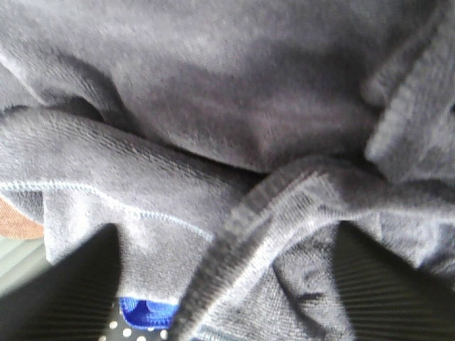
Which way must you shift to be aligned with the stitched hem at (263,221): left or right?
Going by the photo, right.
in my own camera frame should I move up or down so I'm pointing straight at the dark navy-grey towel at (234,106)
Up from the camera's view.
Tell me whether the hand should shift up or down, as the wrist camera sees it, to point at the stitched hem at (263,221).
That's a move up.
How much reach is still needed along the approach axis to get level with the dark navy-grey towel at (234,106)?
Roughly 4.2 cm.
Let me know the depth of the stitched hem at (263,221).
Around 10.9 cm.
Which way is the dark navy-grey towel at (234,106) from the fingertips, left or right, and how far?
0.4 cm to the right, approximately.
